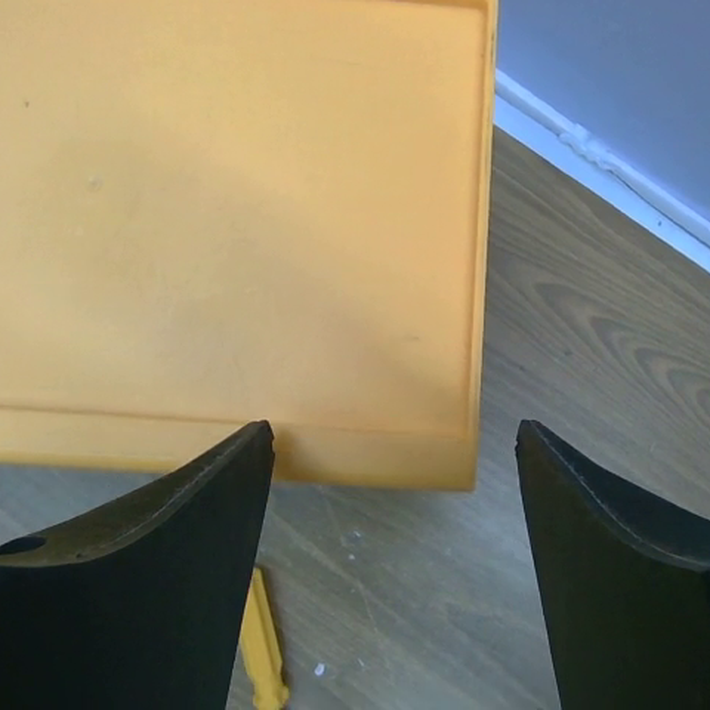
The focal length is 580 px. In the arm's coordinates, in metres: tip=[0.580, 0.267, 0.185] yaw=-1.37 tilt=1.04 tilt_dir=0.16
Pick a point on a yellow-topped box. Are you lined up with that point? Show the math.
Yellow-topped box: at (213, 207)
Spot straight below the gripper: (392, 436)
Offset right in the picture ≈ -0.051 m
Offset up in the picture ≈ 0.065 m
Picture right, in the arm's axes = (cos(yaw), sin(yaw)) = (cos(-1.37), sin(-1.37)) = (0.199, -0.980)
Picture up, in the arm's axes = (-sin(yaw), cos(yaw)) = (0.980, 0.199)
Move = offset right × picture right + offset up × picture up = -0.051 × (0.199, -0.980) + 0.065 × (0.980, 0.199) = (0.054, 0.063) m
Target = tip + move = (0.580, 0.267) + (0.054, 0.063) = (0.634, 0.330) m
Length of the move = √(0.054² + 0.063²) = 0.083 m
Lined up (within 0.02 m)? 0.083 ≥ 0.02, so no
